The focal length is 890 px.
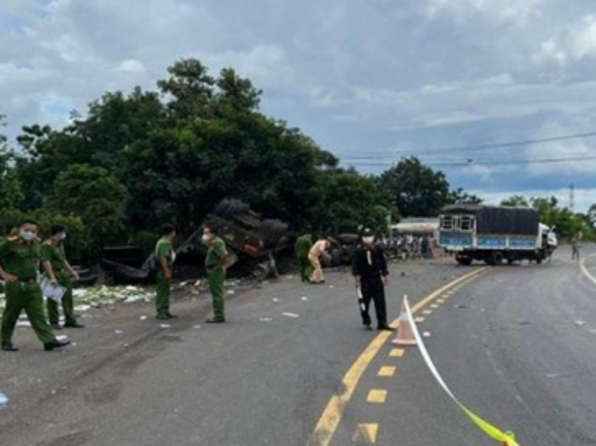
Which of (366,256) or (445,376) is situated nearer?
(445,376)

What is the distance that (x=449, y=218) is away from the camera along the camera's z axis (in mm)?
47279

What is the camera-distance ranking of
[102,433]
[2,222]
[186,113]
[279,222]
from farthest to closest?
[186,113], [2,222], [279,222], [102,433]

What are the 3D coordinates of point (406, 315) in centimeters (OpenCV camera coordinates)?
(147, 126, 1203)

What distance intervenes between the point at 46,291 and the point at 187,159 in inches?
969

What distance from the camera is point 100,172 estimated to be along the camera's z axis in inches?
1833

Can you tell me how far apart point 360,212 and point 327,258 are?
14.7 m

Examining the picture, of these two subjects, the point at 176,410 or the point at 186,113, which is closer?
the point at 176,410

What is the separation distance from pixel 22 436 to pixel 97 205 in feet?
125

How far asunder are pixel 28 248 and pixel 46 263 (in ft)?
7.41

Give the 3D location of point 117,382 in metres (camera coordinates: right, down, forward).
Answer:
(-1.83, 1.62, 9.03)

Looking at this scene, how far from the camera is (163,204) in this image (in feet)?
121

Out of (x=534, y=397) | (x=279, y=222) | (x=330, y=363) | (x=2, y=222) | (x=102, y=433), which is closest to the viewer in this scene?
(x=102, y=433)

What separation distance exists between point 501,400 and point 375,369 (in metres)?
2.00

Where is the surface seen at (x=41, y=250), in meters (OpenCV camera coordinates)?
(-4.07, 0.43, 14.30)

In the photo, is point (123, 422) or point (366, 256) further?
point (366, 256)

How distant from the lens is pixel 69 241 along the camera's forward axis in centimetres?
4149

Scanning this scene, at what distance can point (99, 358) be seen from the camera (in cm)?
1084

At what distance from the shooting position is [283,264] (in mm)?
37030

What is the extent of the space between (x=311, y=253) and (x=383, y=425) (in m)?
21.9

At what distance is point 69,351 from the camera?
11.4m

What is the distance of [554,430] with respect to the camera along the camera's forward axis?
6.78 meters

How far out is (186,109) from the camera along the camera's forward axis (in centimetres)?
5534
